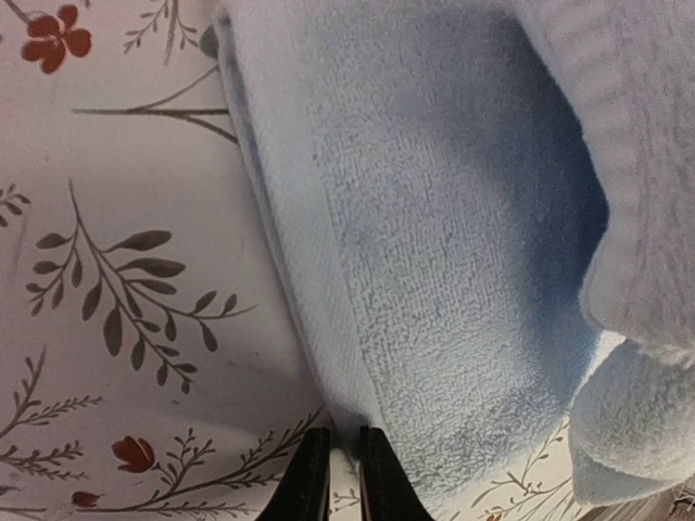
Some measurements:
What's the 3D distance pixel column 71, row 167 to pixel column 589, row 225?
a) 16.9 centimeters
b) 30.2 centimeters
c) 54.2 centimeters
a) 16.9 centimeters
Of pixel column 125, row 112 and pixel column 589, row 225, which lies nearer to the camera?
a) pixel column 589, row 225
b) pixel column 125, row 112
b) pixel column 125, row 112
distance from camera to pixel column 163, row 187?
a) 14.5 centimeters
b) 7.4 centimeters
b) 7.4 centimeters
What's the camera's distance to pixel column 158, row 341?
a) 11.8 centimeters
b) 7.6 centimeters
b) 7.6 centimeters
Distance from camera to pixel column 459, row 286 minus distance to pixel column 71, row 167: what is it?
a) 6.3 centimeters
b) 4.0 centimeters
b) 4.0 centimeters
How much is the distance from pixel column 163, row 187 to pixel column 459, row 286?
a) 12.7 centimeters
b) 8.3 centimeters
b) 8.3 centimeters
distance camera pixel column 491, row 125
a) 19.3 centimeters
b) 10.2 centimeters
c) 5.4 centimeters
b) 10.2 centimeters
